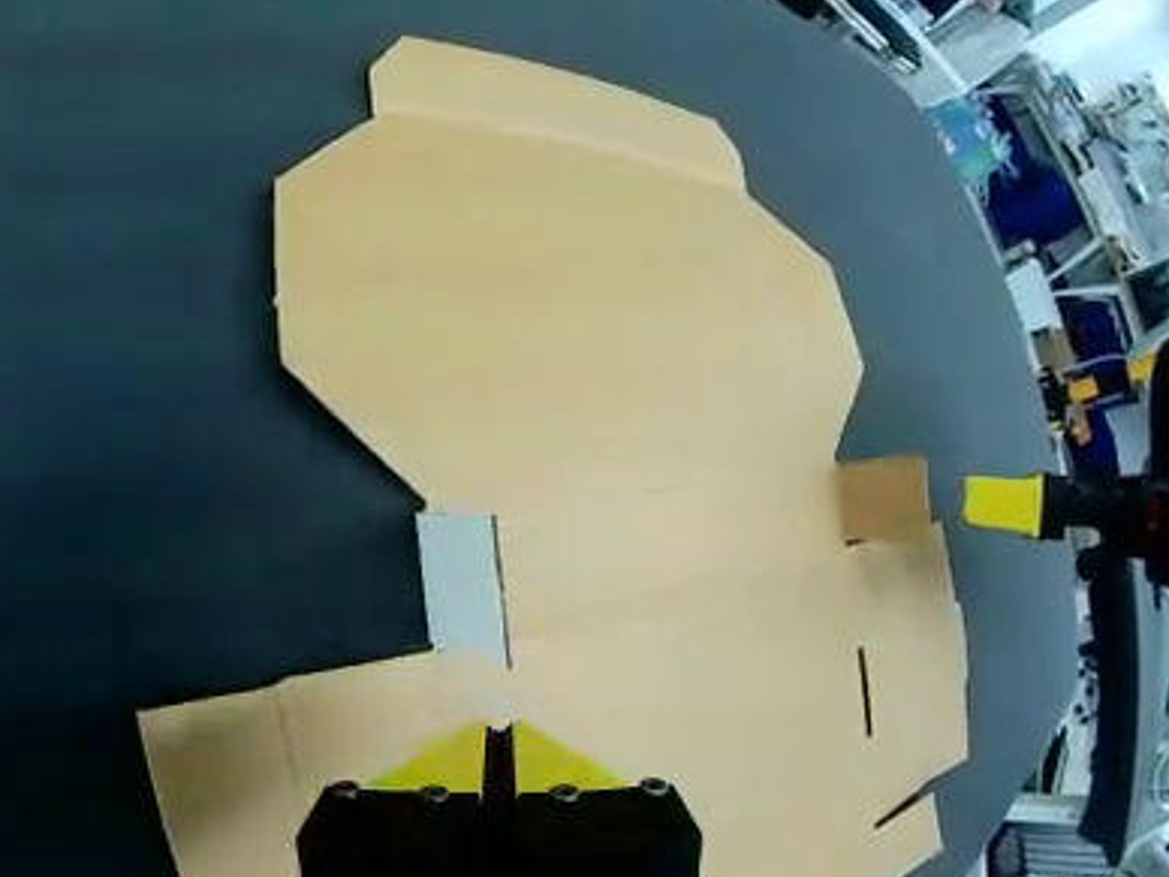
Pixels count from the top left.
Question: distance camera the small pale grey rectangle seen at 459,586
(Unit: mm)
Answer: The camera is 173 mm from the small pale grey rectangle seen at 459,586.

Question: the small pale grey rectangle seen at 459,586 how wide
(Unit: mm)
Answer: Best guess: 21 mm.

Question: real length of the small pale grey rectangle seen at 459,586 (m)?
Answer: I'd put the small pale grey rectangle seen at 459,586 at 0.037 m.

